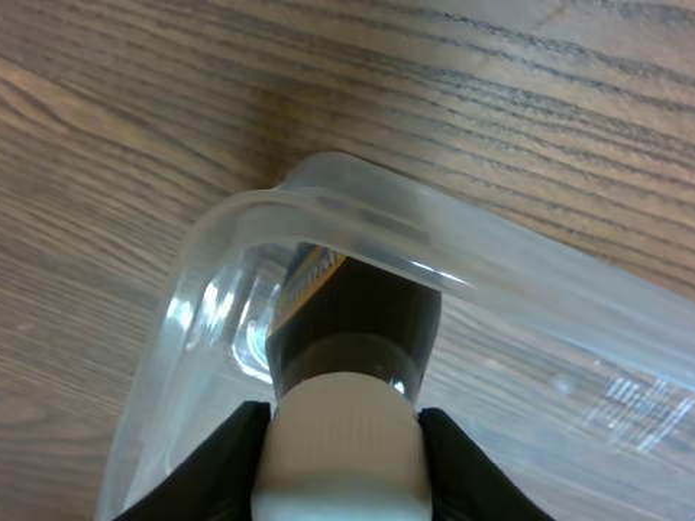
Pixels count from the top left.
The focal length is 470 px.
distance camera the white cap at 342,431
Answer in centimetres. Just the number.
7.5
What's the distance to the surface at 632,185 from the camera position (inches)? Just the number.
7.0
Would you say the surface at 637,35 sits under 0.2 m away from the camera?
yes
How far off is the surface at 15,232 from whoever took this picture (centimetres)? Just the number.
19.3
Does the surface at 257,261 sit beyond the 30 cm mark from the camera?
no
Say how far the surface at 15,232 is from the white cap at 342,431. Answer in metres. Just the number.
0.186
